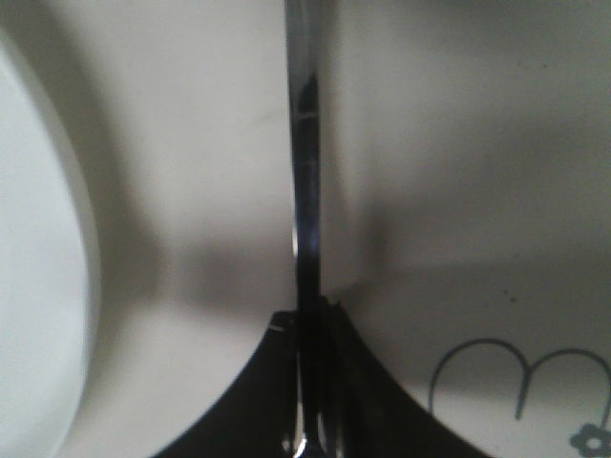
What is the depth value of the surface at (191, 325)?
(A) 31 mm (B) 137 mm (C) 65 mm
(B) 137 mm
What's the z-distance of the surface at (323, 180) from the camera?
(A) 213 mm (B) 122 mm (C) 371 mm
(B) 122 mm
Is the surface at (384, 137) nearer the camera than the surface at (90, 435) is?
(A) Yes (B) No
(A) Yes
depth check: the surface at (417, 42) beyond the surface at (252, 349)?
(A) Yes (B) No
(B) No
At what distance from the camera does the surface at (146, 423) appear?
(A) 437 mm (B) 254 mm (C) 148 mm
(C) 148 mm
